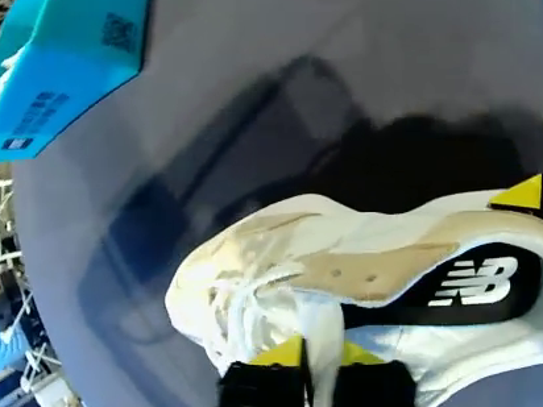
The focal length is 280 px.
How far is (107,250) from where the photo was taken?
306mm

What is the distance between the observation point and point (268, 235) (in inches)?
6.53

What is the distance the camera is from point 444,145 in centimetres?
16.3

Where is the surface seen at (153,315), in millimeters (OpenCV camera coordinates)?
(-143, 125, 288)

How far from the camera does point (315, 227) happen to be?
15.1 centimetres

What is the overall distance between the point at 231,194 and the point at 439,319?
0.590 ft

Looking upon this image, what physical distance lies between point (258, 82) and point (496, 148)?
187 millimetres

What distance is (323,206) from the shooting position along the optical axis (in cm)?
18.3

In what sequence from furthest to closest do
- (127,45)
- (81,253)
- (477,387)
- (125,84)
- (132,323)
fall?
1. (81,253)
2. (132,323)
3. (125,84)
4. (127,45)
5. (477,387)

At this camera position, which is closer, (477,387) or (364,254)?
(364,254)

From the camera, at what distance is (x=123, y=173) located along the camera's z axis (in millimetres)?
277

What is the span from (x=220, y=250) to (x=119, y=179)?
0.184m

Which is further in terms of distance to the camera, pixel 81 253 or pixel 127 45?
pixel 81 253

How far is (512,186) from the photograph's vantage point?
145 millimetres

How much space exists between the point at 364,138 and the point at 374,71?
0.052 m

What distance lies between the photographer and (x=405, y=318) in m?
0.146

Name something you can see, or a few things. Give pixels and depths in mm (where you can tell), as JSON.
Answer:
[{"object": "shoe", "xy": [294, 249]}, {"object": "black insole", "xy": [480, 287], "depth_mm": 129}, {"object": "white tongue", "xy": [323, 399]}]

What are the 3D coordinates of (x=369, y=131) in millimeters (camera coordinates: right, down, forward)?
(67, -52, 182)
